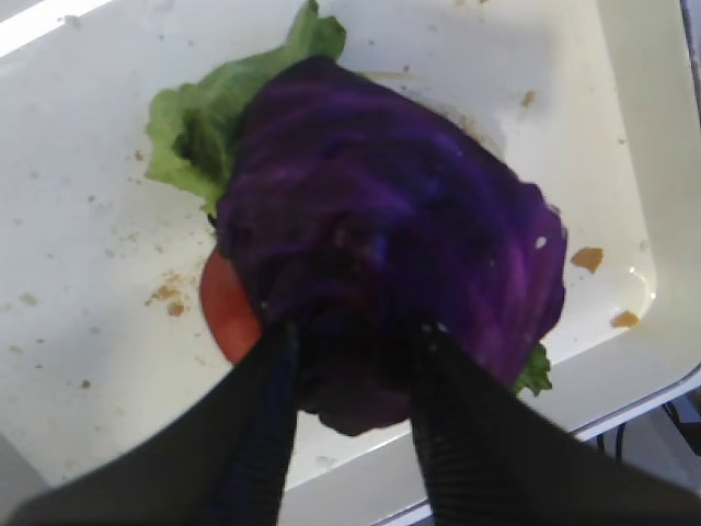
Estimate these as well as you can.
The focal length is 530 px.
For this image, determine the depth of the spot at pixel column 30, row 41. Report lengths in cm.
14.2 cm
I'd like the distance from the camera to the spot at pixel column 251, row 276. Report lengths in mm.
119 mm
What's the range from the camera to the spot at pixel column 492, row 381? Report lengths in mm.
90 mm
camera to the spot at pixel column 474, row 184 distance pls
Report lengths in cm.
11.9 cm
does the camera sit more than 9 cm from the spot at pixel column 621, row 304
yes
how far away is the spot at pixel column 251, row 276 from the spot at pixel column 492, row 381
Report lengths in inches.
2.2 in
